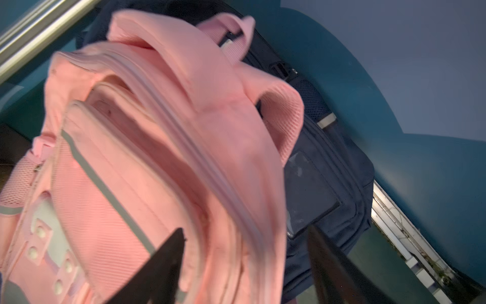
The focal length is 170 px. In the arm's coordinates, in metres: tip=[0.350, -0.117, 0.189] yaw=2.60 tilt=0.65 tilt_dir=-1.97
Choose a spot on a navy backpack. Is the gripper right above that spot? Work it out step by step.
Navy backpack: pixel (315, 184)
Going straight down, the gripper lands at: (253, 206)
Error right in the picture ~ 0.081 m
Error up in the picture ~ 0.028 m
Picture right, in the arm's axes = (cos(yaw), sin(yaw)) = (cos(2.60), sin(2.60)) = (-0.857, 0.516)
Picture up, in the arm's axes = (-sin(yaw), cos(yaw)) = (-0.516, -0.857)
Move = error right * picture right + error up * picture up = 0.081 * (-0.857, 0.516) + 0.028 * (-0.516, -0.857) = (-0.084, 0.018) m
Target = tip + move = (0.350, -0.117) + (-0.084, 0.018) = (0.266, -0.099) m
Length of the move = sqrt((-0.084)**2 + 0.018**2) = 0.086 m
Lined up (within 0.02 m)? 0.086 >= 0.02, so no
